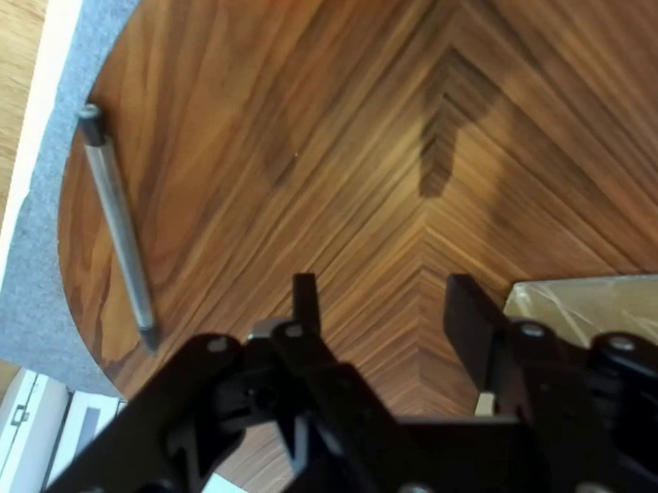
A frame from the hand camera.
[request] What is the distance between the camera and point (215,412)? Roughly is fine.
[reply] 4 inches.
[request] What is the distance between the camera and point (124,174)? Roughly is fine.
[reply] 7 inches.
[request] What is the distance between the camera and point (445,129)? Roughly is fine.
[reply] 6 inches.
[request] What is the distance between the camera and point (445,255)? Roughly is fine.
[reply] 8 inches.
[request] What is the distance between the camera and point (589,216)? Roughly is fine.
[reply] 7 inches.
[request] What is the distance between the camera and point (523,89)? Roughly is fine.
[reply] 6 inches.
